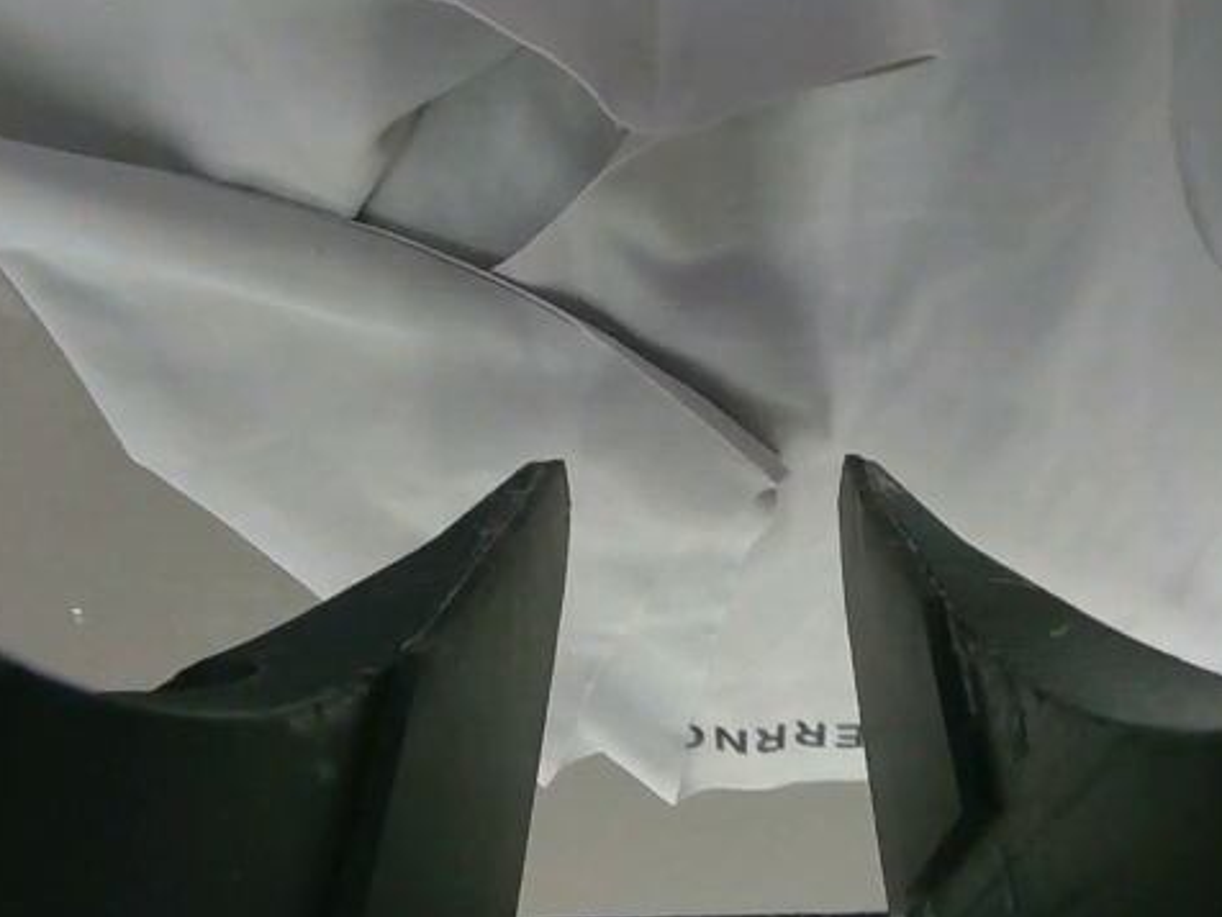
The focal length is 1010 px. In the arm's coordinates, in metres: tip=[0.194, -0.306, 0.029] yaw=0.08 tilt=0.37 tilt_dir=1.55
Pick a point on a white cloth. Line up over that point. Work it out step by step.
White cloth: at (1133, 268)
Going straight down, the gripper lands at: (696, 417)
Gap right in the image: about 0.066 m
Gap up in the image: about 0.025 m
Image right, in the arm's axes = (cos(yaw), sin(yaw)) = (cos(0.08), sin(0.08)) = (0.997, 0.080)
Image up, in the arm's axes = (-sin(yaw), cos(yaw)) = (-0.080, 0.997)
Move = gap right * image right + gap up * image up = 0.066 * (0.997, 0.080) + 0.025 * (-0.080, 0.997) = (0.064, 0.030) m
New position = tip + move = (0.194, -0.306) + (0.064, 0.030) = (0.258, -0.276) m
Distance to move = sqrt(0.064^2 + 0.030^2) = 0.071 m
Already lined up (within 0.02 m)? 0.071 >= 0.02, so no
